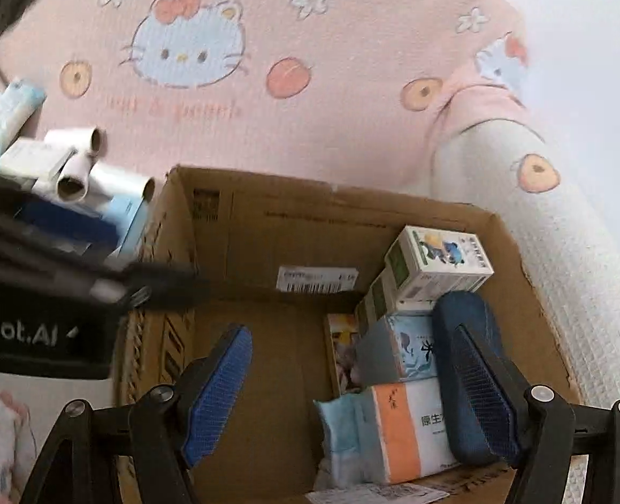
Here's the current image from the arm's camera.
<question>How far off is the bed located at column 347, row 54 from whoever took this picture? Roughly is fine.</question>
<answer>Roughly 44cm.</answer>
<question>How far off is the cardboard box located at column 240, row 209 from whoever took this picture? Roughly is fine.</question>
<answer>Roughly 26cm.</answer>
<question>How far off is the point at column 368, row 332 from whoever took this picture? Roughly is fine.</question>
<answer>Roughly 32cm.</answer>
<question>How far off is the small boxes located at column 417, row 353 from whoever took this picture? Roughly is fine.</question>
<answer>Roughly 27cm.</answer>
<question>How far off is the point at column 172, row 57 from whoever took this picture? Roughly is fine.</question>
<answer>Roughly 41cm.</answer>
